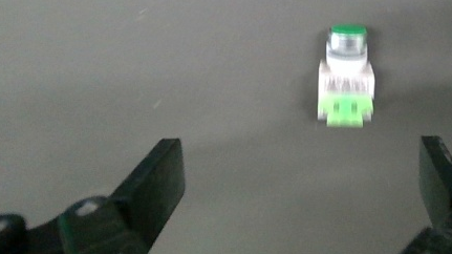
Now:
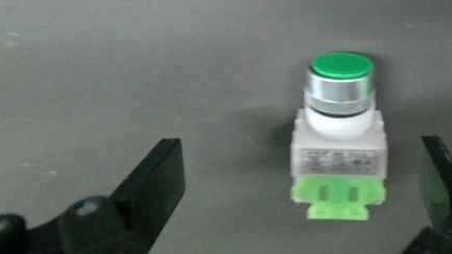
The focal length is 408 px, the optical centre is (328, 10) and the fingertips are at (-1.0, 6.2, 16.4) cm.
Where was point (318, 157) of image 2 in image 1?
[334, 84]
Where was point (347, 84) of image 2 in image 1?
[351, 40]
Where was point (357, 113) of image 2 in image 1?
[356, 58]
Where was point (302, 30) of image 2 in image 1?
[324, 10]
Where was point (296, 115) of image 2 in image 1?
[321, 61]
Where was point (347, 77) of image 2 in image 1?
[352, 35]
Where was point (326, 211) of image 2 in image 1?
[338, 120]
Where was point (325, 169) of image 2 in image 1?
[338, 91]
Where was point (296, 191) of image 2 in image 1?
[320, 107]
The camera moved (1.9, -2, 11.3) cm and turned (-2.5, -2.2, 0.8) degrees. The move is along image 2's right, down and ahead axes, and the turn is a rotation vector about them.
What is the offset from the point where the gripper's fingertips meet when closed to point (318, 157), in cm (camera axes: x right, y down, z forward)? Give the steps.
Match in image 1: (334, 84)
Lens distortion: small
With the camera's turn undone = (334, 84) rotated by (2.5, 2.2, -0.8) degrees = (350, 66)
Parallax in y = 66 - 157 = -91 px
Pixels from centre = 66 - 10 = 56 px
Depth = (focal length · move down - pixels from centre · move ahead) / parallax = (408 · (-2) - 56 · 11.3) / (-91) = (-816 - 632.8) / (-91) = -1448.8 / (-91) = 15.9 cm
Right of the camera = (x - centre x) · depth / focal length = (318 - 328) · 15.9 / 408 = -0.4 cm
Down from the camera = (y - centre y) · depth / focal length = (157 - 10) · 15.9 / 408 = 5.7 cm
Offset = (right, down, depth) - fingertips = (-0.4, 5.7, 15.9) - (-1.0, 6.2, 16.4) = (0.6, -0.5, -0.5) cm
Would closing now pinch that exact spot? yes
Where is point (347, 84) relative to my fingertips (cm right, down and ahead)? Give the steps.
Match in image 1: (351, 40)
Lens distortion: small
With the camera's turn undone = (351, 40) rotated by (2.5, 2.2, -0.8) degrees = (367, 22)
Parallax in y = 22 - 84 = -62 px
Pixels from centre = 22 - 10 = 12 px
Depth = (focal length · move down - pixels from centre · move ahead) / parallax = (408 · (-2) - 12 · 11.3) / (-62) = (-816 - 135.6) / (-62) = -951.6 / (-62) = 15.3 cm
Right of the camera = (x - centre x) · depth / focal length = (347 - 328) · 15.3 / 408 = 0.7 cm
Down from the camera = (y - centre y) · depth / focal length = (84 - 10) · 15.3 / 408 = 2.8 cm
Offset = (right, down, depth) - fingertips = (0.7, 2.8, 15.3) - (-1.0, 6.2, 16.4) = (1.7, -3.4, -1.1) cm
Would closing now pinch that exact spot? no
